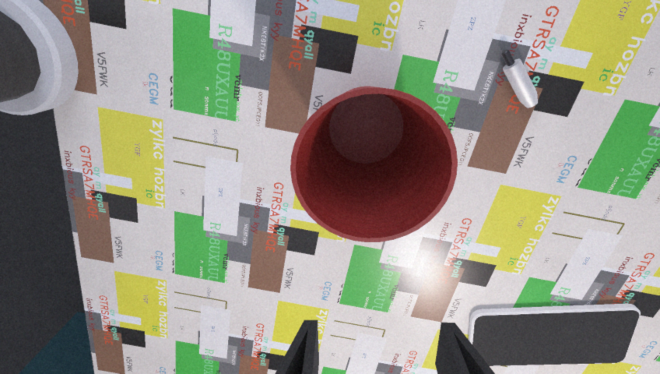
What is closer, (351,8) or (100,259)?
(351,8)

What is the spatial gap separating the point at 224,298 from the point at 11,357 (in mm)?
1807

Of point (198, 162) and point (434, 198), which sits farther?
point (198, 162)

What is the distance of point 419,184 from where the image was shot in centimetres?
22.6

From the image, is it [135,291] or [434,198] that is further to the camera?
[135,291]

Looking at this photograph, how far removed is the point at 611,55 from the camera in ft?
0.812

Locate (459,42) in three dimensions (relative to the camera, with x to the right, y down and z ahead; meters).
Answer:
(0.092, -0.103, 0.249)

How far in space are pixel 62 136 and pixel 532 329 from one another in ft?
1.537

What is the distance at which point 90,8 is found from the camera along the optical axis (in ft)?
0.830

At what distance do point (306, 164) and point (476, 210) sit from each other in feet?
0.563

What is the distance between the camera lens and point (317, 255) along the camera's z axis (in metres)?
0.333

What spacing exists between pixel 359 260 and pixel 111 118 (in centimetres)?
24.7

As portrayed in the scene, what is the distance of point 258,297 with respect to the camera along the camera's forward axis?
35.9 centimetres

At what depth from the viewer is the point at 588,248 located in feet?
1.029

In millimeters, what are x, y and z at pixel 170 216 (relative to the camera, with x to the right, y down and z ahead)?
(-148, 27, 324)

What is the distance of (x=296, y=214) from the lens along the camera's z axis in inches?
12.42

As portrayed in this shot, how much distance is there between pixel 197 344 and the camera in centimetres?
39.2
